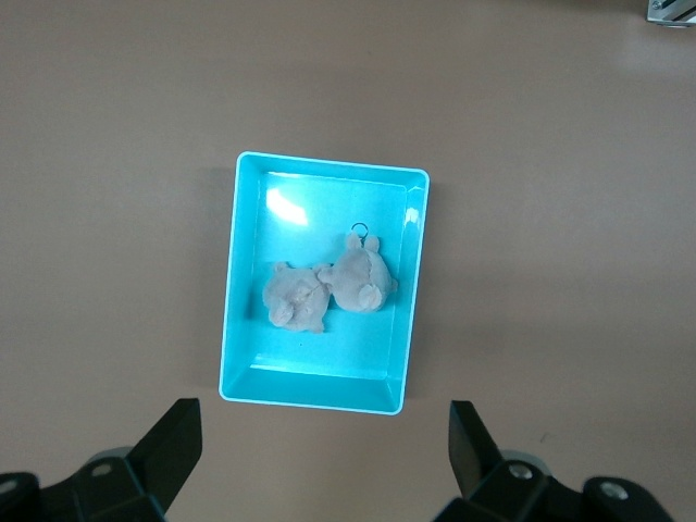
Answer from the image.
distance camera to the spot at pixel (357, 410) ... 55.5 centimetres
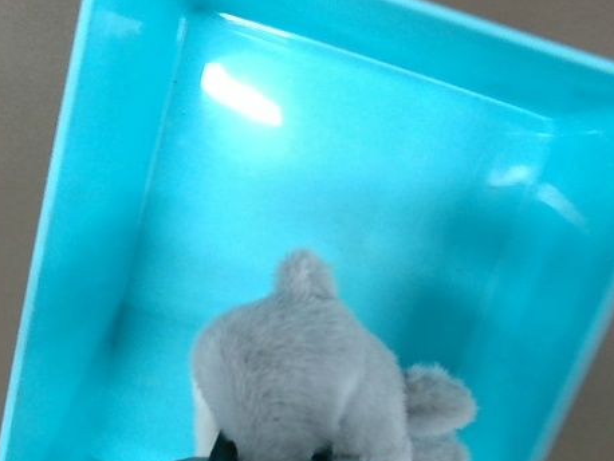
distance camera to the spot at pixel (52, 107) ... 31.0 centimetres
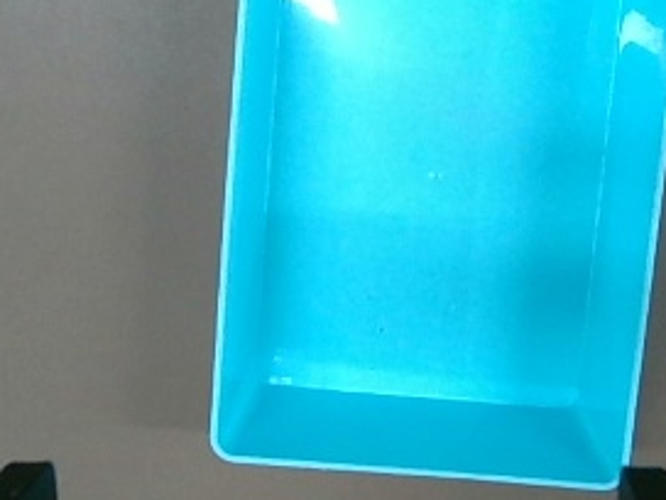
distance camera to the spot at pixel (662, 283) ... 63.0 centimetres
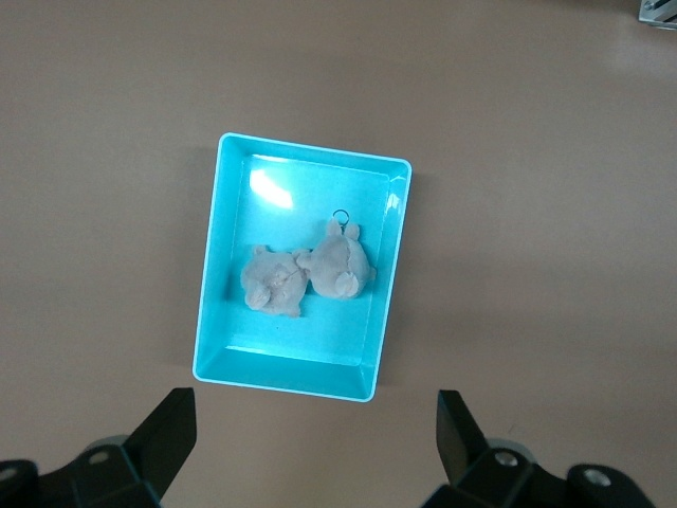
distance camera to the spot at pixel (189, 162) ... 60.2 centimetres
